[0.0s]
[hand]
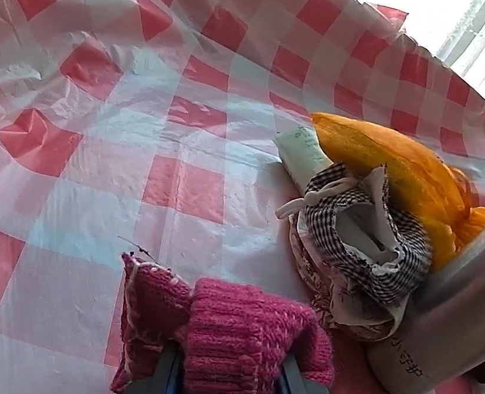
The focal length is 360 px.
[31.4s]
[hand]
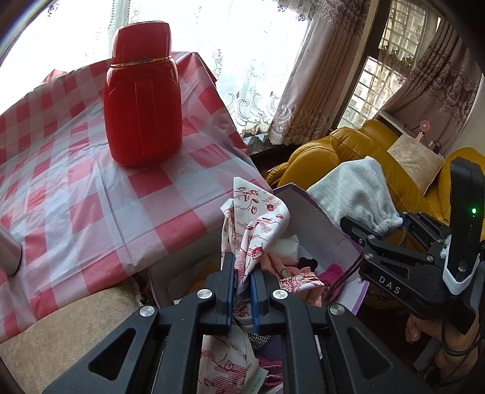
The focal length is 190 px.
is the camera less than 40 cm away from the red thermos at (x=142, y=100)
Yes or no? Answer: Yes.
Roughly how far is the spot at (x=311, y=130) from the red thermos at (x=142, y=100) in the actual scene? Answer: About 133 cm.
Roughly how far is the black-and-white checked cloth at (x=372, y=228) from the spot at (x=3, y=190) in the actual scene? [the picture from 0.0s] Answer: About 21 cm.
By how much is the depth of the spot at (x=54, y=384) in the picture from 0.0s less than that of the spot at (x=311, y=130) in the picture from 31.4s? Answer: 111 cm.
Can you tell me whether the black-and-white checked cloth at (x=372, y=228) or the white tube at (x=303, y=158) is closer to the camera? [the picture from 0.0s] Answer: The black-and-white checked cloth.
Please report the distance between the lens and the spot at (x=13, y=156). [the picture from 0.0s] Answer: About 19 cm.
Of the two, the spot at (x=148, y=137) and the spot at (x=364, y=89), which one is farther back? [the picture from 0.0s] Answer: The spot at (x=364, y=89).
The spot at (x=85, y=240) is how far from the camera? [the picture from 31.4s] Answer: About 17 cm.
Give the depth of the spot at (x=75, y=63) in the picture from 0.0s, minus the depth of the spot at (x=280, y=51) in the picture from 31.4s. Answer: -46 cm.
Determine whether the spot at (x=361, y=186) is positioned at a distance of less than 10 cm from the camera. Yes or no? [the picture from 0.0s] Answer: No.
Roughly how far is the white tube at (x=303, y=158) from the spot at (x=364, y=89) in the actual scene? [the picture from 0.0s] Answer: About 35 cm.
